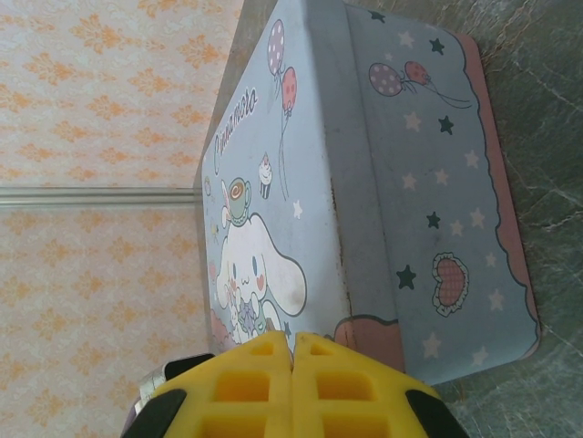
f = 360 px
Please report the distance between the lens and the spot at pixel column 519, row 269. No need to be exact. Reply in plain English. The distance between the camera and the spot at pixel column 519, row 269 comes out to 12 cm.
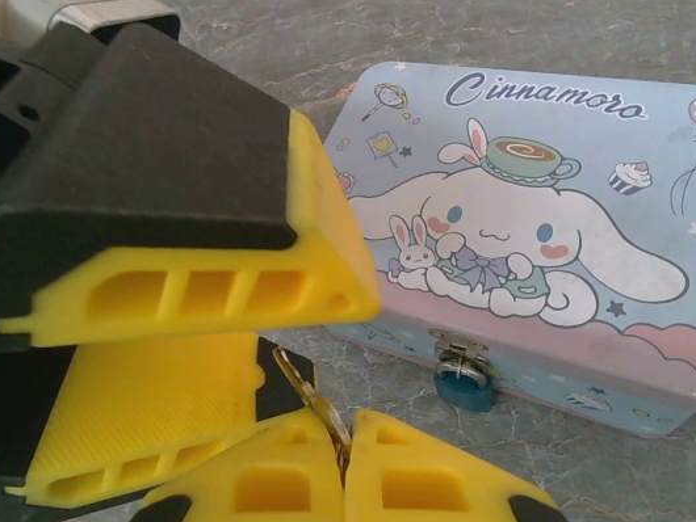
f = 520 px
Please report the distance between the lens and the spot at pixel column 167, row 440. No need to be exact. Reply in plain English. The distance between the camera and the spot at pixel column 167, row 440 comes out to 11 cm.
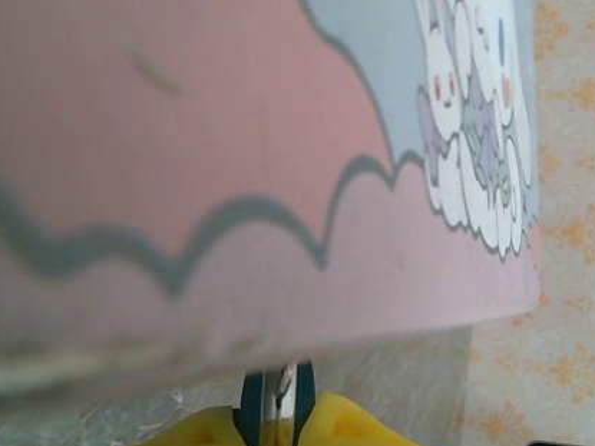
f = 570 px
Please report the distance between the lens and the spot at pixel column 25, row 430. No need to be exact. Reply in plain English. The distance between the camera and the spot at pixel column 25, row 430 comes out to 11 cm.
